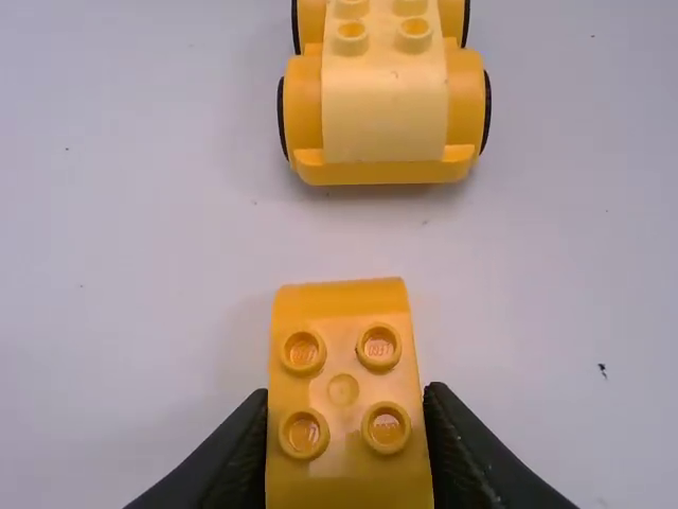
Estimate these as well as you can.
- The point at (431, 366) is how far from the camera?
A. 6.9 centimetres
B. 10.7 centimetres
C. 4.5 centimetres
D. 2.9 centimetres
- B.
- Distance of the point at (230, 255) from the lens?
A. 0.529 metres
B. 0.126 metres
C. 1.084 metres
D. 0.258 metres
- B.
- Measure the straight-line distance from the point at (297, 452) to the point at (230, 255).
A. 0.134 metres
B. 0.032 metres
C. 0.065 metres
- C.
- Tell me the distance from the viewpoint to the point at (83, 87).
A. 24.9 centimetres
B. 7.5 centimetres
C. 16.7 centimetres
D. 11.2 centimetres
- C.
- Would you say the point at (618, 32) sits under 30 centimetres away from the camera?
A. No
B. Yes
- B.
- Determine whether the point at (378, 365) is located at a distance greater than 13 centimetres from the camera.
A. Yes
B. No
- B.
